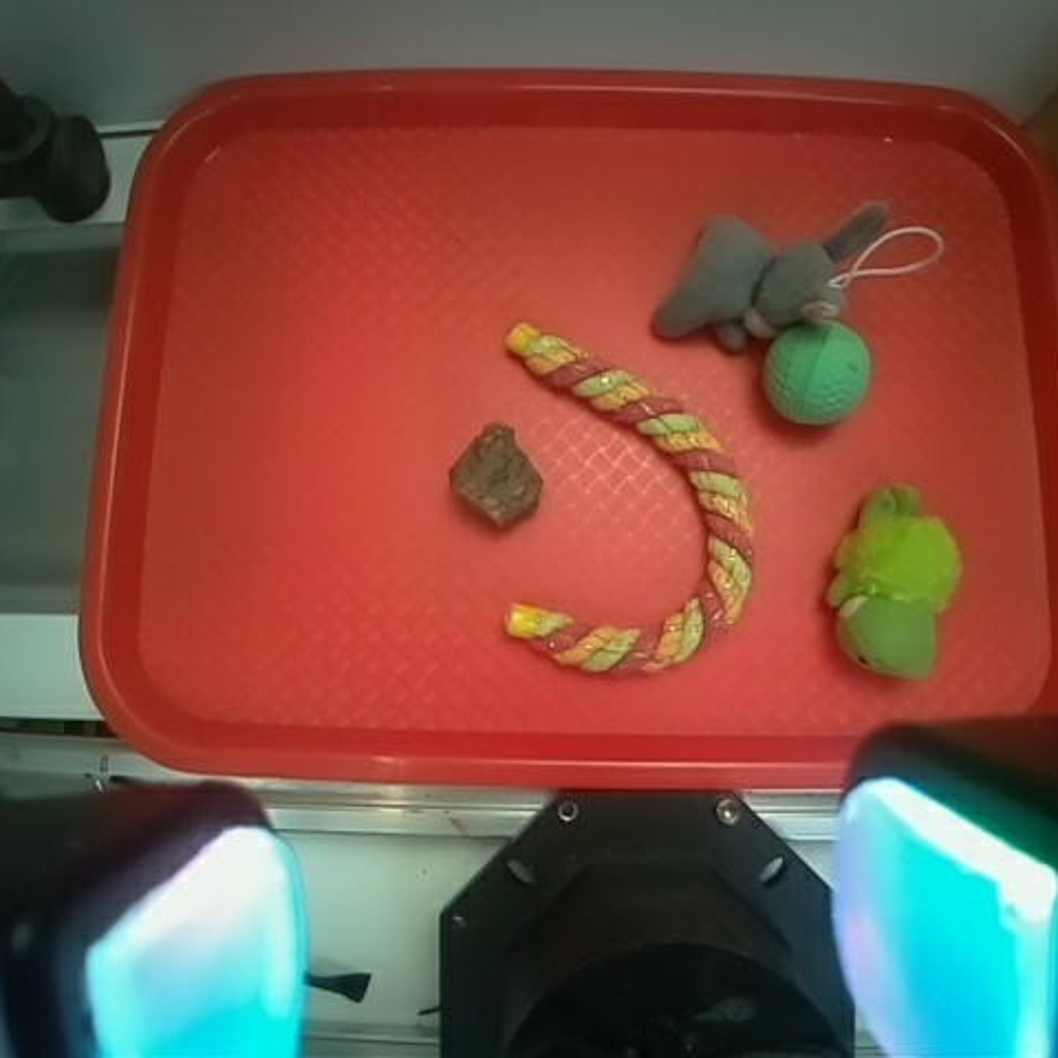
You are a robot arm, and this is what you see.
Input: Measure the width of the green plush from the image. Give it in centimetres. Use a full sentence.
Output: Width-wise, the green plush comes in at 4.5 cm.
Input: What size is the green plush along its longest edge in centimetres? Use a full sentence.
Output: The span of the green plush along its longest direction is 7.0 cm.
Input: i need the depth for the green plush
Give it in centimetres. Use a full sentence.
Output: Relative to the camera, the green plush sits at a depth of 26.9 cm.
